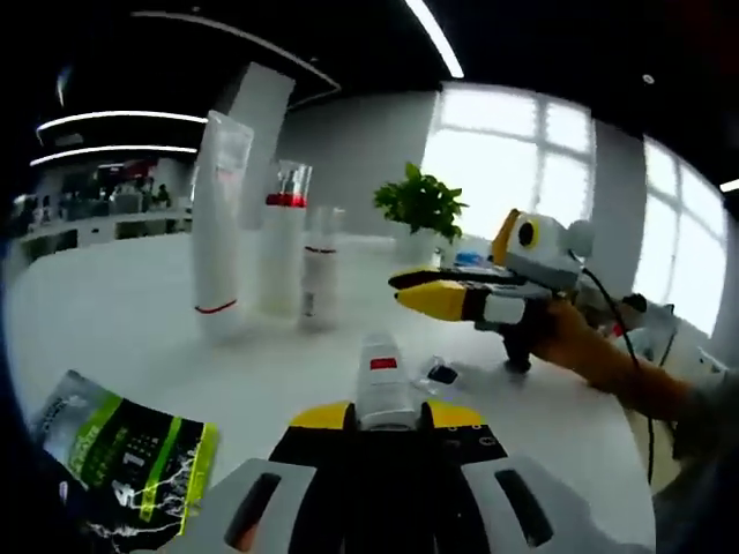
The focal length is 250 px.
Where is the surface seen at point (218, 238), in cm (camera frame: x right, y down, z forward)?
(-12.7, -4.2, 15.7)

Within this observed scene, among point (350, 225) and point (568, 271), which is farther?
point (350, 225)

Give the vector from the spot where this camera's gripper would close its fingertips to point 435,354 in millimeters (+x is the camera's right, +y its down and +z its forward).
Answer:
(58, 15, 119)

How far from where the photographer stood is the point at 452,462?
61 millimetres

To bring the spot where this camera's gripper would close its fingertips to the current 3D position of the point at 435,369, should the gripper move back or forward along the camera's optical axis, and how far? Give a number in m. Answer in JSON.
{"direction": "forward", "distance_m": 0.082}

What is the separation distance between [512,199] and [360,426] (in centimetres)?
239.4

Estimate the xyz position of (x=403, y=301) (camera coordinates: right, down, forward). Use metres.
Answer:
(0.016, 0.008, 0.181)

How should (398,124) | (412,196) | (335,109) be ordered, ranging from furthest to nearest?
(335,109) > (398,124) > (412,196)

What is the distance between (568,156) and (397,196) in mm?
2051

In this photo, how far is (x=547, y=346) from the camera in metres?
0.20

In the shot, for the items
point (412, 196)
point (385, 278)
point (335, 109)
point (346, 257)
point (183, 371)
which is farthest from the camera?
point (335, 109)

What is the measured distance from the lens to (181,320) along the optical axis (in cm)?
19.1

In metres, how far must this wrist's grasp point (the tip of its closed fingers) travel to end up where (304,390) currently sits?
0.07

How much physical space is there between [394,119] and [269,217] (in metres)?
2.78

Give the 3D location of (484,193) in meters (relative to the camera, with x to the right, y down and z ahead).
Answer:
(0.975, -0.935, 2.055)

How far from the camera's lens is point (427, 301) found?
0.18 metres

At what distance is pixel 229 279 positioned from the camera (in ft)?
0.59

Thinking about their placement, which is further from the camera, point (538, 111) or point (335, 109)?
point (335, 109)

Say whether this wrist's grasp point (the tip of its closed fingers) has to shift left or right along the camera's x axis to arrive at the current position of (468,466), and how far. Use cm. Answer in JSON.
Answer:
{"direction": "right", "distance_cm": 2.8}

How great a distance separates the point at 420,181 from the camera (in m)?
0.89

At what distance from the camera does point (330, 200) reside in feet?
9.20

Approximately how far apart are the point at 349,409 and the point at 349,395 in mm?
69

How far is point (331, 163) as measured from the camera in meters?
2.73

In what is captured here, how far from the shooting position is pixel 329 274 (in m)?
0.23

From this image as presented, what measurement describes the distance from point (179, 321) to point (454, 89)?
303.0 centimetres

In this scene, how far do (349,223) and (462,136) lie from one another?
5.223 ft

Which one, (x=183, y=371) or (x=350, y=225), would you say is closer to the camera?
(x=183, y=371)
